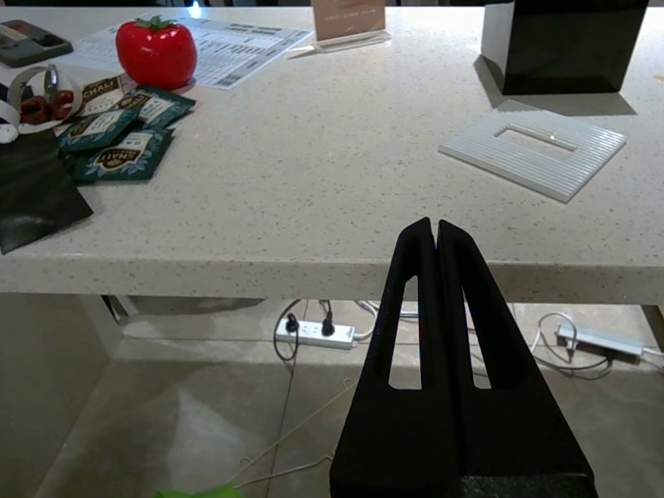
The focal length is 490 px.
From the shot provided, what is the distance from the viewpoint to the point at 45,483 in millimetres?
1196

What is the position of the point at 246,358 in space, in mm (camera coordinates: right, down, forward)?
(-230, 301, 1367)

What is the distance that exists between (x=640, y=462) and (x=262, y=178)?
1.090 meters

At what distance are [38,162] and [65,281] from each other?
0.134m

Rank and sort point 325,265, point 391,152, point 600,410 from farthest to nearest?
point 600,410
point 391,152
point 325,265

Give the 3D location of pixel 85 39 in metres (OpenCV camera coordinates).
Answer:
(-0.347, -0.298, 0.749)

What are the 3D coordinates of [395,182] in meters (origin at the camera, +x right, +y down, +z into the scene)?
(0.054, -0.056, 0.413)

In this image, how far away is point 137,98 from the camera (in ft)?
1.780

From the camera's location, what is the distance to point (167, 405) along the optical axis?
129.5 cm

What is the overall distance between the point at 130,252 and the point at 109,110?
0.244m

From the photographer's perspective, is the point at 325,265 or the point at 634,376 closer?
the point at 325,265

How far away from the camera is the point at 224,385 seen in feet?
4.317

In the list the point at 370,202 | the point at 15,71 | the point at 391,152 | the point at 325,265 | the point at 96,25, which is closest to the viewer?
the point at 325,265

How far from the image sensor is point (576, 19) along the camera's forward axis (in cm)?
46.8

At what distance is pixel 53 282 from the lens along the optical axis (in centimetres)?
38.7

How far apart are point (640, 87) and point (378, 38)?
342mm

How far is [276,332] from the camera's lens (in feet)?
4.592

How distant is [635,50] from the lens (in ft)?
1.970

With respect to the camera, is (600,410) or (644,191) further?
(600,410)

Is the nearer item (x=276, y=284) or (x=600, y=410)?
(x=276, y=284)

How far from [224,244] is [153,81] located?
0.297m

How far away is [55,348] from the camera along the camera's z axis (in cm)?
120.9

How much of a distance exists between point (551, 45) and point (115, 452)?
126.2 cm
